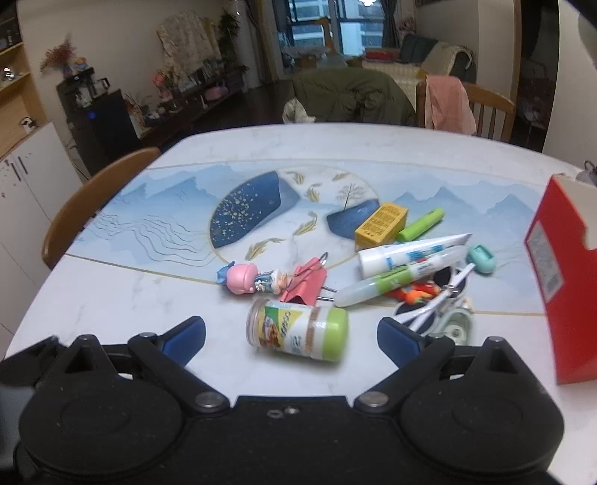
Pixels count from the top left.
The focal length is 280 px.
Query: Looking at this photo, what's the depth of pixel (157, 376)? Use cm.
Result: 6.3
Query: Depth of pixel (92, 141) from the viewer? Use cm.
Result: 168.1
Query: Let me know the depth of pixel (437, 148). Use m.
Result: 0.468
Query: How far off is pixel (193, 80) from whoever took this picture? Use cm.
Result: 295.4
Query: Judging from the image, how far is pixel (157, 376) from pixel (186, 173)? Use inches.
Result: 21.3
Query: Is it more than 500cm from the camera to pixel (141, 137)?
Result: nope
